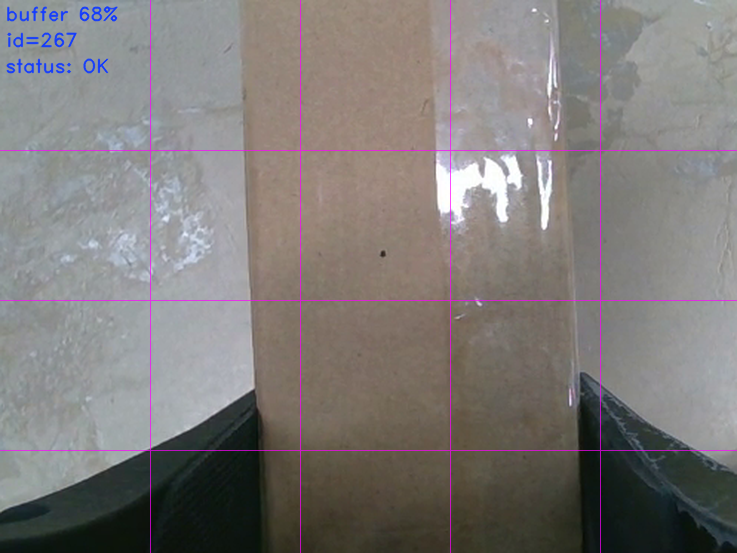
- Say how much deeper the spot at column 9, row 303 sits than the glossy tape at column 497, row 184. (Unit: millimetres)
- 205 mm
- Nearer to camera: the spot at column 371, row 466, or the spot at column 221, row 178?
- the spot at column 371, row 466
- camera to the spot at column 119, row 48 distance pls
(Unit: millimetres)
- 317 mm
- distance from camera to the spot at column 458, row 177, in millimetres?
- 112 mm
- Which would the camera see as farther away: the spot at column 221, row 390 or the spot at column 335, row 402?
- the spot at column 221, row 390
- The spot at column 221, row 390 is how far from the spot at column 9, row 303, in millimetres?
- 104 mm
